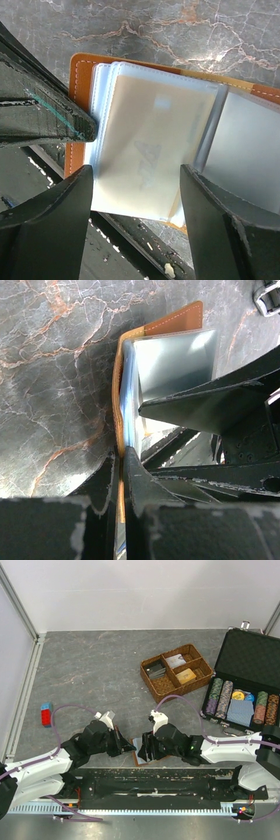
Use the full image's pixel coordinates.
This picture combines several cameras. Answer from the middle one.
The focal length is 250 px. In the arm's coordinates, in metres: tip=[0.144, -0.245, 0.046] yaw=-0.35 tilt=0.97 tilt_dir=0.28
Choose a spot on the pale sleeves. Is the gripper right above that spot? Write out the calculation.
Pale sleeves: pixel (174, 361)
Spot straight below the gripper: (77, 433)
Error right in the picture ≈ 0.072 m
Error up in the picture ≈ 0.043 m
Picture right, in the arm's axes = (cos(yaw), sin(yaw)) = (cos(-0.35), sin(-0.35)) = (0.939, -0.343)
Picture up, in the arm's axes = (-sin(yaw), cos(yaw)) = (0.343, 0.939)
Move = error right × picture right + error up × picture up = 0.072 × (0.939, -0.343) + 0.043 × (0.343, 0.939) = (0.082, 0.016) m
New position = tip + move = (0.144, -0.245) + (0.082, 0.016) = (0.226, -0.229) m
Length of the move = √(0.082² + 0.016²) = 0.084 m
Lined up (within 0.02 m)? 0.084 ≥ 0.02, so no
